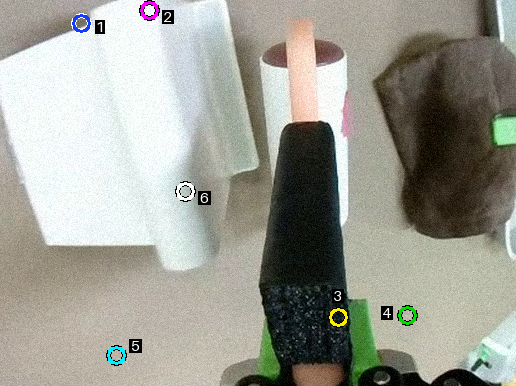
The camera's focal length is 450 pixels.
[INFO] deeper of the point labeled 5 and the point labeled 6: point labeled 5
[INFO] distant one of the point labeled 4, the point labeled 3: point labeled 4
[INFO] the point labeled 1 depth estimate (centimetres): 22.0
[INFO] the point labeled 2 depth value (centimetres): 15.0
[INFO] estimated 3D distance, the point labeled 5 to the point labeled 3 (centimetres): 21.7
